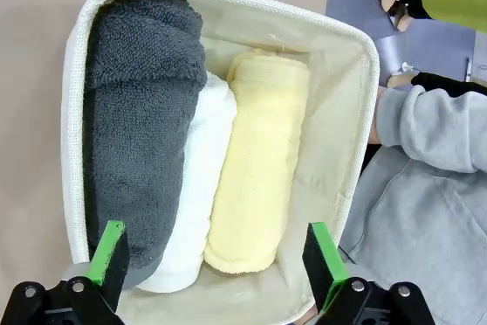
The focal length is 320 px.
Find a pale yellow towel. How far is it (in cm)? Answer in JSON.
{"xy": [252, 162], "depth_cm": 27.2}
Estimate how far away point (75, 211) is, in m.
0.160
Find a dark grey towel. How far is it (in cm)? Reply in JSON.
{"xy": [140, 127], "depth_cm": 17.0}
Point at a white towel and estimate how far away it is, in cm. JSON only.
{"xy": [192, 198], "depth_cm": 25.9}
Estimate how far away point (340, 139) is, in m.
0.265
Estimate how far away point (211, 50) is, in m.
0.293
